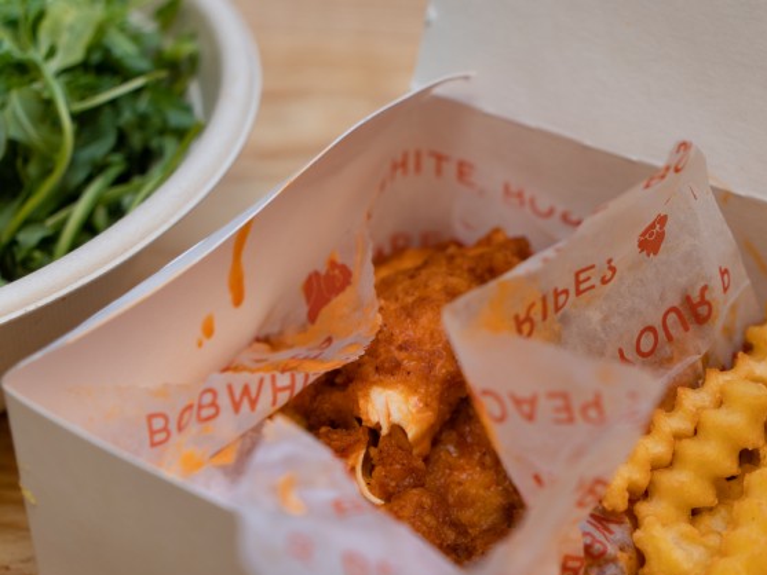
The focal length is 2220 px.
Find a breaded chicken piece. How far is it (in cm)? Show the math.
Pixel: (420, 403)
Edges: (417, 252), (426, 538)
Span in the image = √((426 - 417)² + (538 - 252)²) = 286 px
True span ≈ 6.3 cm
Depth = focal length · true span / span in the image = 2220 · 6.3 / 286 = 48.9 cm
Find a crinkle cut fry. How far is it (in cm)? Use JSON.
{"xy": [758, 534], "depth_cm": 44.4}
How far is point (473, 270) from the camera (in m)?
0.526
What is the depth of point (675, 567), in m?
0.449
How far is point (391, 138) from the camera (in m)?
0.533
